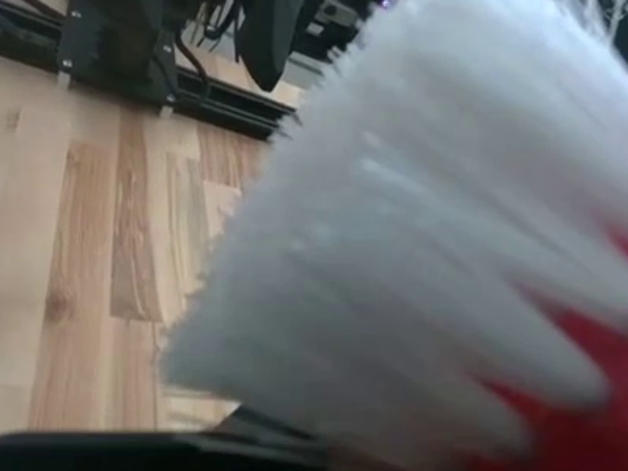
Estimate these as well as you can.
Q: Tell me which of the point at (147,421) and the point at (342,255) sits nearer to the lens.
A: the point at (342,255)
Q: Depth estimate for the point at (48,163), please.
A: approximately 16.9 inches
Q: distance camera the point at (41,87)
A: approximately 19.4 inches
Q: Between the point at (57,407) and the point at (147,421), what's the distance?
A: approximately 2.2 inches
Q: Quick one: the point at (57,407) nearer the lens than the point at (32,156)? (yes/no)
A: yes
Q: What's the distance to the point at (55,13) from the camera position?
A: approximately 22.1 inches
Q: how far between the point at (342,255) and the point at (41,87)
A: approximately 21.2 inches
